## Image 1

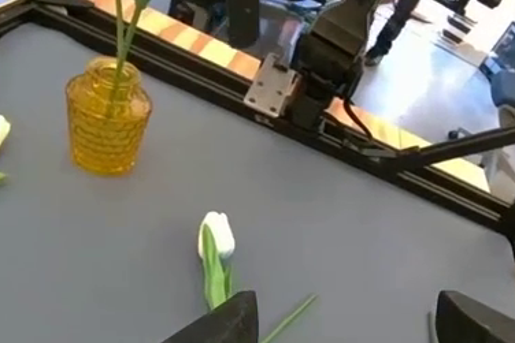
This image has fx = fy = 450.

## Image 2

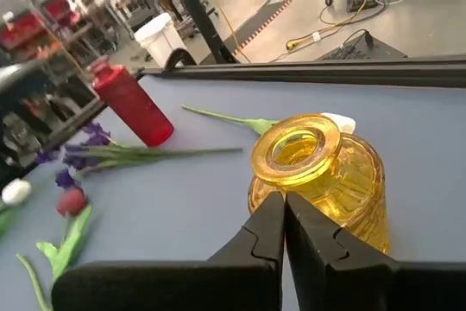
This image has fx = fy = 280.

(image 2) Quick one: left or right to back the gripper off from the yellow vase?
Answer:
left
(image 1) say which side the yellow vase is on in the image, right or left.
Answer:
left
